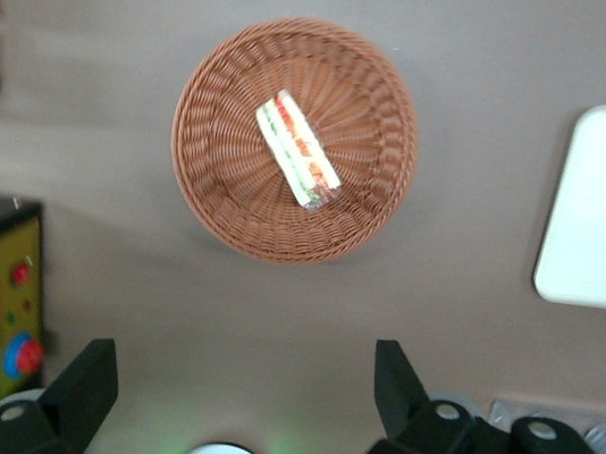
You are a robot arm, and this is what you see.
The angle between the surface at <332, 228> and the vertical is 44°.
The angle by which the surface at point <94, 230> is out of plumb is 90°.
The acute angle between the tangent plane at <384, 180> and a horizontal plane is 55°.
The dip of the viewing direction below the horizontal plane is 73°.
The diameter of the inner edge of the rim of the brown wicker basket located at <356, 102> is 28cm.
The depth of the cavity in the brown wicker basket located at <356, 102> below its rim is 5cm.
